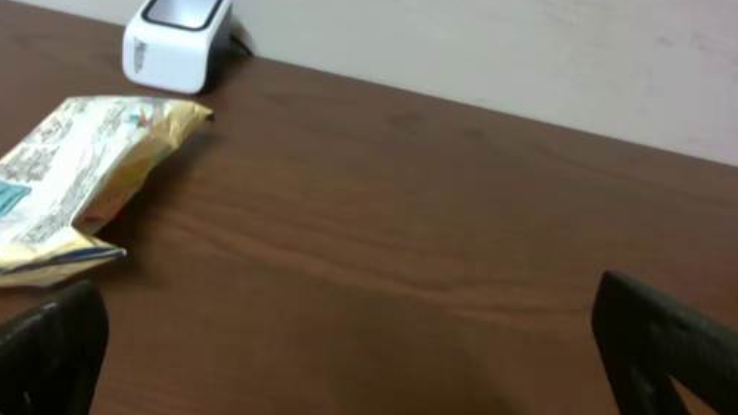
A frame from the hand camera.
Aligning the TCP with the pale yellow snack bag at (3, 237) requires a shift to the left.
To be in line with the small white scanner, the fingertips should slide 16.9 cm left.
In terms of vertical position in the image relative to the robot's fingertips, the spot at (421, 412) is further down.
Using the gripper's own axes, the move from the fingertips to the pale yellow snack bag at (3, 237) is 17.7 cm left, 7.4 cm down and 13.2 cm forward.
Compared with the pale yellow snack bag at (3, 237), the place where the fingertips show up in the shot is lower.
